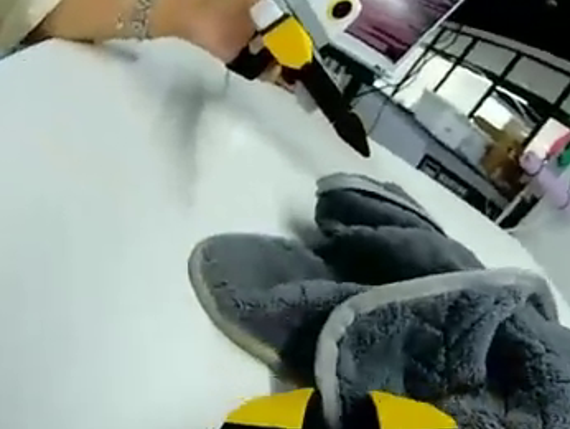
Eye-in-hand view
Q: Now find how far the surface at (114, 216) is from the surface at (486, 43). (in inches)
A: 213.8
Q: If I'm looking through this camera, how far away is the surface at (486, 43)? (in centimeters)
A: 399.2
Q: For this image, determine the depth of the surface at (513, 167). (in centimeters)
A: 232.2
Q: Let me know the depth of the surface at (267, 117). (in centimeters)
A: 41.6
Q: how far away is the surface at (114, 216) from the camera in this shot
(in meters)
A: 0.159
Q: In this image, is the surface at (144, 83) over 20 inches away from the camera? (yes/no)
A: No
